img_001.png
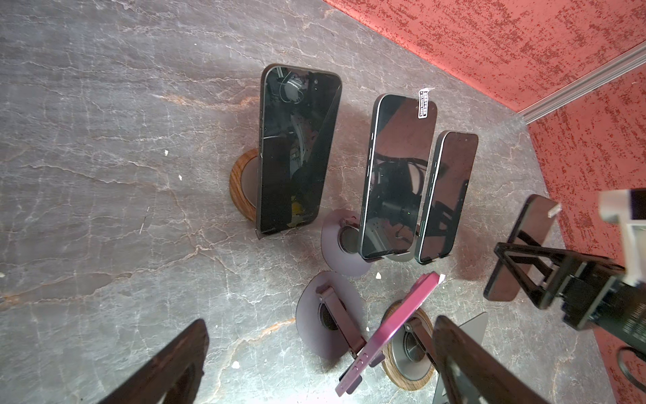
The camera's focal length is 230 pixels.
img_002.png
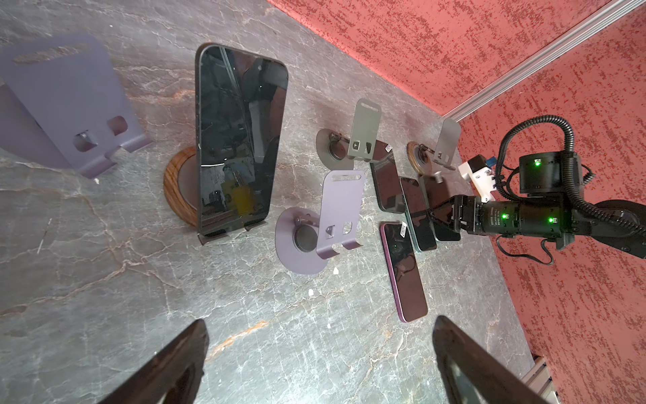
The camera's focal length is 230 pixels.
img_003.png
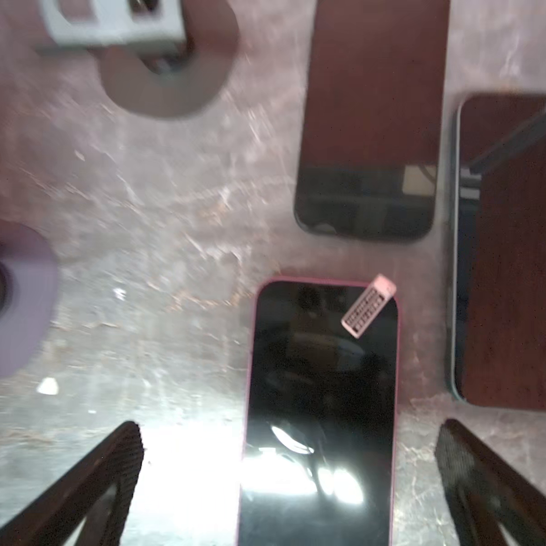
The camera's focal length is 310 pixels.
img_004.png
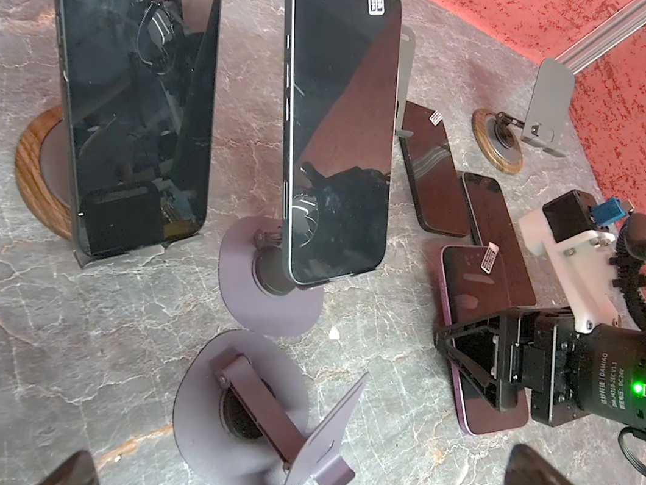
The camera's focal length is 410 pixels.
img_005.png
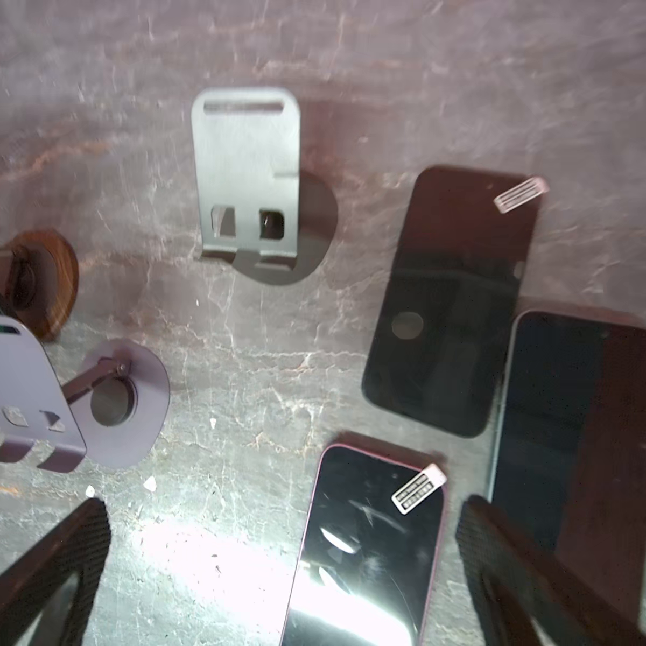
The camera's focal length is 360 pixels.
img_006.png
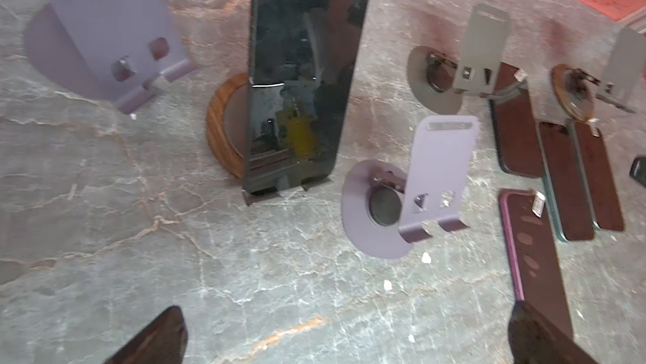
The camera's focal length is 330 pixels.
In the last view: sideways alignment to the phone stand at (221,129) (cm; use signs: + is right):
-9
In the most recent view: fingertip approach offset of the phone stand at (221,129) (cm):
17
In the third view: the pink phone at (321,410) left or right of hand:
right
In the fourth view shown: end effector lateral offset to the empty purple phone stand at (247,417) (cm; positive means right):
-3
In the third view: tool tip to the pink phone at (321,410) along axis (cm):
4
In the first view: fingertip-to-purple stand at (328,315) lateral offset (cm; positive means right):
1
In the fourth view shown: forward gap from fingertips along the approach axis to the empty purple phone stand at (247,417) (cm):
11
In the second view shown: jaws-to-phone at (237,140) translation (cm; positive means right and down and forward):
(-6, -5, 12)
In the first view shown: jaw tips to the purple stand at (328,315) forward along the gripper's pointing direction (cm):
12
